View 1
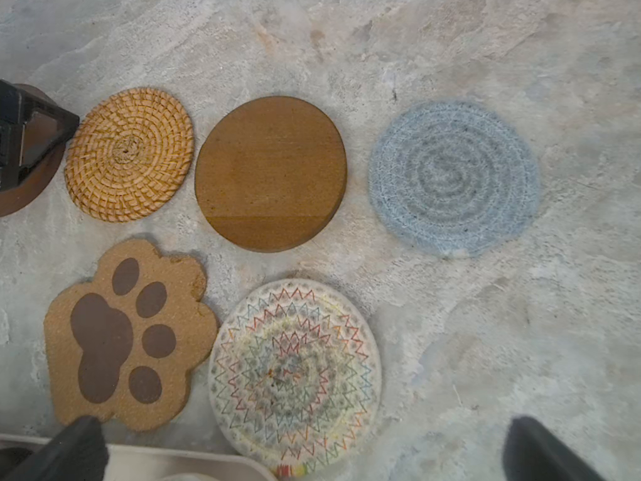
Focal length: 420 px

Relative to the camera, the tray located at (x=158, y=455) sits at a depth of 259 millimeters.
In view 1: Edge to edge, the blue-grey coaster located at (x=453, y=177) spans 108 millimeters.
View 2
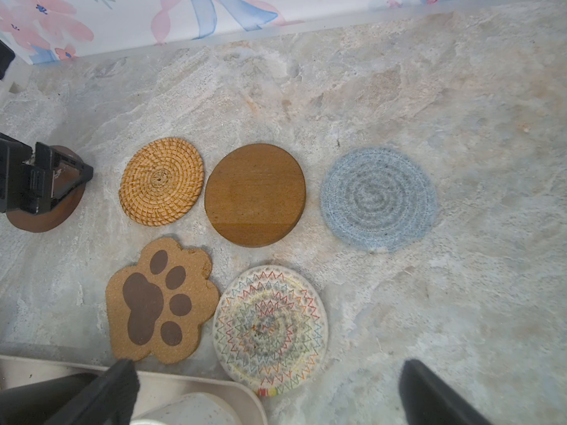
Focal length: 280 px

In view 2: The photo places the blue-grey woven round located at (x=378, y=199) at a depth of 273 millimeters.
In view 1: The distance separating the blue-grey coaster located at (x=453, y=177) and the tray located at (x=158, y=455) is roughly 246 millimeters.
